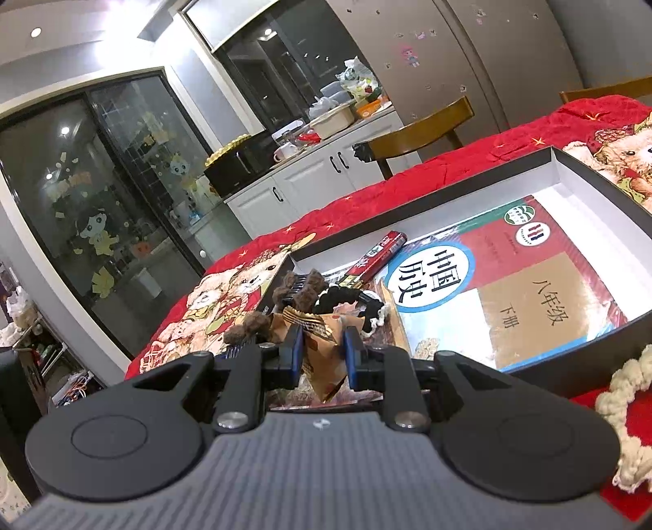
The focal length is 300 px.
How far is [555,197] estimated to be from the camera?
0.212 meters

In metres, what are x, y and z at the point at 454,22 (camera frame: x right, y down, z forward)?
(0.540, -0.965, 0.870)

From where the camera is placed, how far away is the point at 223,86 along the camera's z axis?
6.580 ft

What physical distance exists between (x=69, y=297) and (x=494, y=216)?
1.592 meters

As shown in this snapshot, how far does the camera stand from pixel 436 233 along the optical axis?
0.280m

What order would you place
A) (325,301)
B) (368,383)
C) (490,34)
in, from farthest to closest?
(490,34) → (325,301) → (368,383)

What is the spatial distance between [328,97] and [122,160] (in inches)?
55.62

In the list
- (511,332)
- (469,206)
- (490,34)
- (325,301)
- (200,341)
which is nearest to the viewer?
(511,332)

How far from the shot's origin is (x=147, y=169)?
176.0 cm

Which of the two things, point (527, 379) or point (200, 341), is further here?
point (200, 341)

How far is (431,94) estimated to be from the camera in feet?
3.565

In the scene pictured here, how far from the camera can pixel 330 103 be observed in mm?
1663

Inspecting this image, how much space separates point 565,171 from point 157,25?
115.52 inches

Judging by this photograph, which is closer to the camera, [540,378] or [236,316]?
[540,378]

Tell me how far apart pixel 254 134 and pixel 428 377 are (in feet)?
7.818

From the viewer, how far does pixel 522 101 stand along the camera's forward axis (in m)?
0.958

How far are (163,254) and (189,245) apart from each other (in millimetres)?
239

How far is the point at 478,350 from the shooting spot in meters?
0.156

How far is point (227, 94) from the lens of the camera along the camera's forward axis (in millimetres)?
2041

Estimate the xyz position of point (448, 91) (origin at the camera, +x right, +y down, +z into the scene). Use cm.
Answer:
(52.7, -70.3, 105.5)

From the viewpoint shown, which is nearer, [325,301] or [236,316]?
[325,301]

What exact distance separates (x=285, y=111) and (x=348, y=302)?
2.229 meters

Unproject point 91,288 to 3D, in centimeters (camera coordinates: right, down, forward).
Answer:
(-121.1, 15.5, 124.8)
